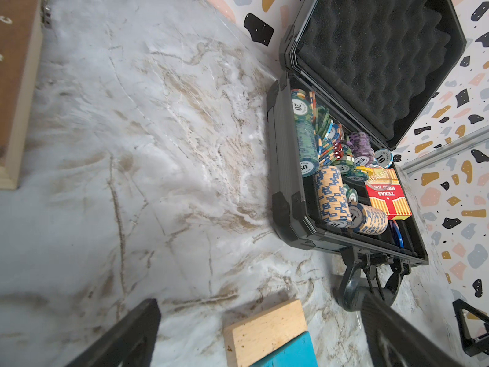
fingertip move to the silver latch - left by 0.152 metres; up by 0.122 metres; forward by 0.119 metres
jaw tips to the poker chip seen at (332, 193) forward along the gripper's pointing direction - 0.156 metres
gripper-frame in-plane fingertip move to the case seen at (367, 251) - right by 0.125 metres; down by 0.080 metres
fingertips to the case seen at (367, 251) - 0.194 metres
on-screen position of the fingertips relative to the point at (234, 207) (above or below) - below
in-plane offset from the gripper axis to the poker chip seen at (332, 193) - right by 0.086 metres; down by 0.025 metres
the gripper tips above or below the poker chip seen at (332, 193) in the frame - below
